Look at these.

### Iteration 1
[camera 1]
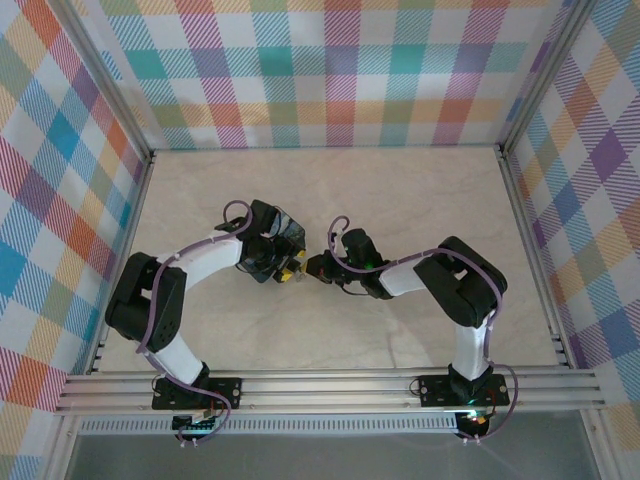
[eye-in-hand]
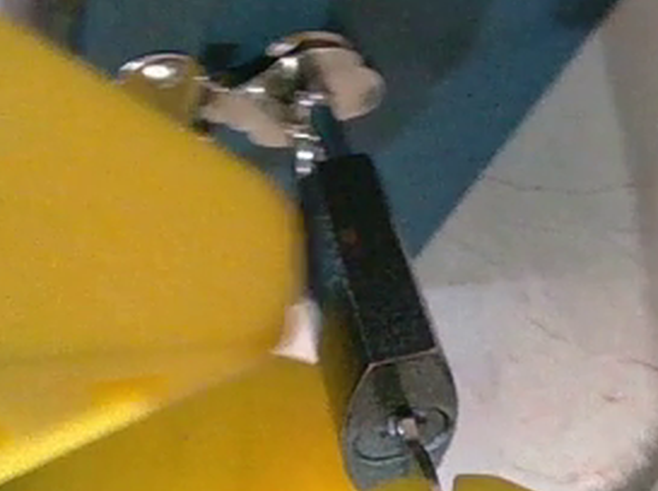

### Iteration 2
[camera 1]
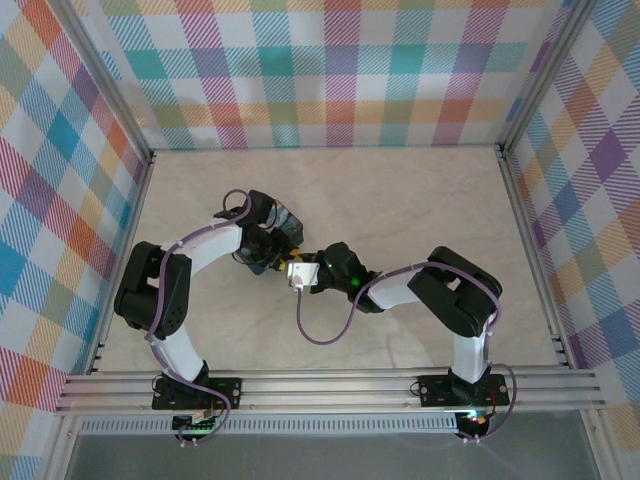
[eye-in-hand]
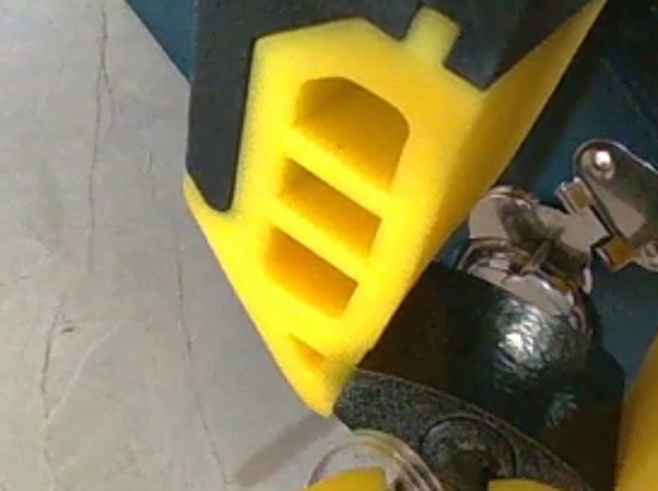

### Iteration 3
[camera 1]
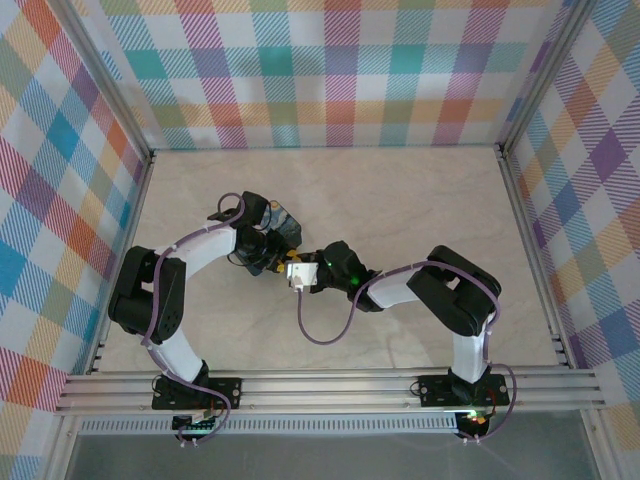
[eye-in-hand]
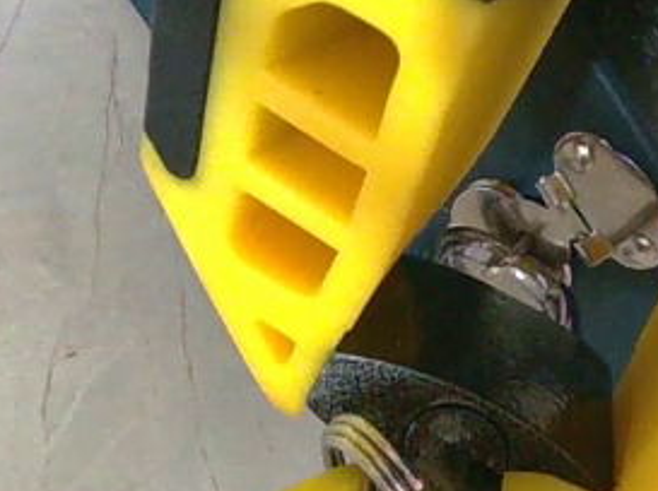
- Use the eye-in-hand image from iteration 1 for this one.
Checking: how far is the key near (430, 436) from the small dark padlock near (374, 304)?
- Approximately 0.017 meters.
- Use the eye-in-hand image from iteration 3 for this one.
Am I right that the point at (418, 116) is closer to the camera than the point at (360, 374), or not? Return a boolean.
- true
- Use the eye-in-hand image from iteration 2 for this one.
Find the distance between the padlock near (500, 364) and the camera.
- Estimated at 0.096 meters.
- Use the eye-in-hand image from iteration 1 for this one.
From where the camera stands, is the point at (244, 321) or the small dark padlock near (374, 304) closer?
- The point at (244, 321), by the look of it.
